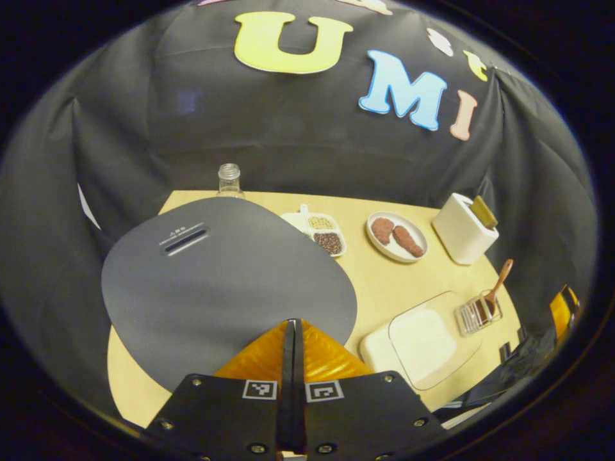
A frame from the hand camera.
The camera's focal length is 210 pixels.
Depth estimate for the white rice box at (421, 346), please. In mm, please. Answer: Estimated at 319 millimeters.
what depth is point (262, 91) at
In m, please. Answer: 0.438 meters from the camera.
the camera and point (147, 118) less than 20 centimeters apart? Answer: No.
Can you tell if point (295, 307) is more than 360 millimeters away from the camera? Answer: No.
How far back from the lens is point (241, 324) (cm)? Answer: 15.0 centimeters, roughly.
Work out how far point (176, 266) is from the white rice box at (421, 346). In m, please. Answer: Just about 0.470 meters.
